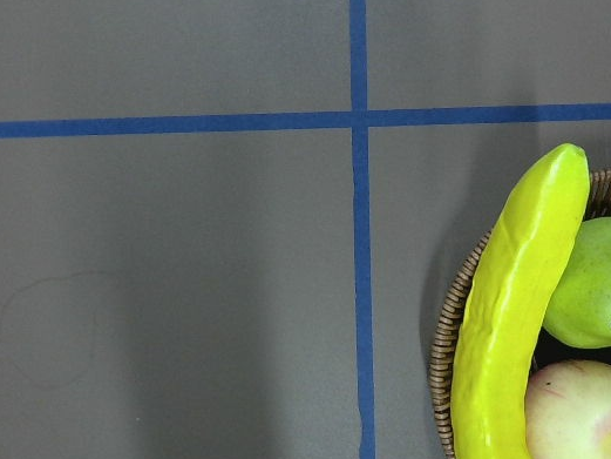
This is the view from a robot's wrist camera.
Along the camera's viewing axis, the point at (455, 102) is 333 mm out.
The vector from the point at (582, 96) to the point at (249, 410) has a length of 286 mm.
The real-world distance between the point at (455, 102) and the point at (90, 220) is approximately 239 mm.
The z-distance from the camera to the point at (41, 183) is 348 mm.
Seen from the camera, the point at (294, 49) lies at a depth of 338 mm.
From the lens, the point at (426, 94) is about 334 mm away.
